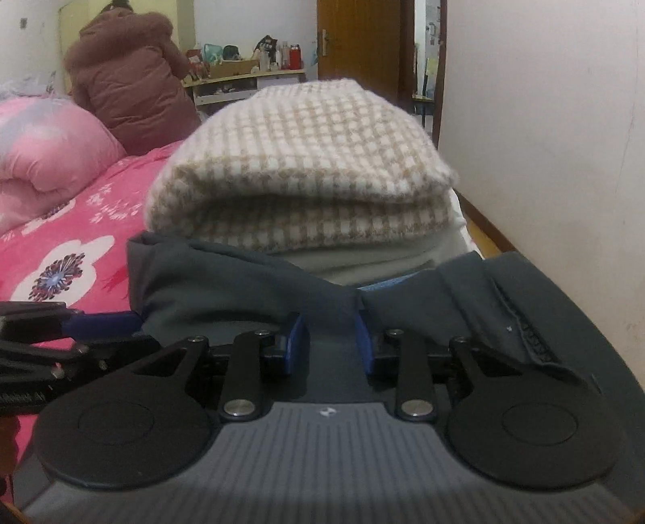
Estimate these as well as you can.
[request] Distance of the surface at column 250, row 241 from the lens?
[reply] 7.1 in
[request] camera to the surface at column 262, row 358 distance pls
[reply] 3.3 in
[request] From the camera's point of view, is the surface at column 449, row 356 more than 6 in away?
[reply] No
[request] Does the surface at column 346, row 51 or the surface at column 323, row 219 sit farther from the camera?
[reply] The surface at column 346, row 51
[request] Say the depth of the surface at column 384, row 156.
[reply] 7.3 in
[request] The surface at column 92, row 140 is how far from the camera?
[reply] 29.1 in
